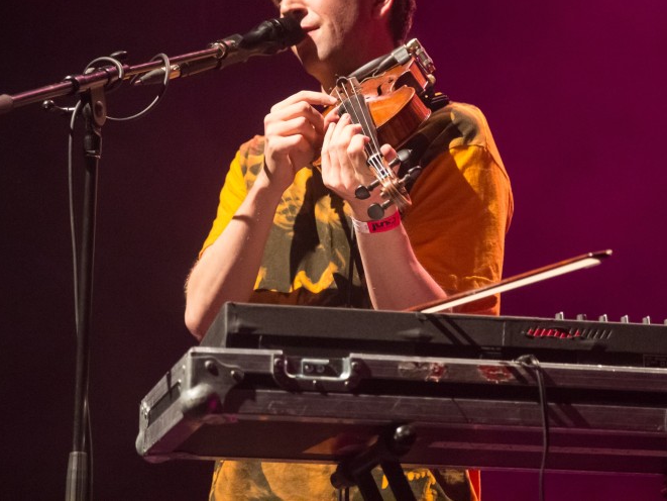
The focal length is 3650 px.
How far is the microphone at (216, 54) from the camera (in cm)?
566.9
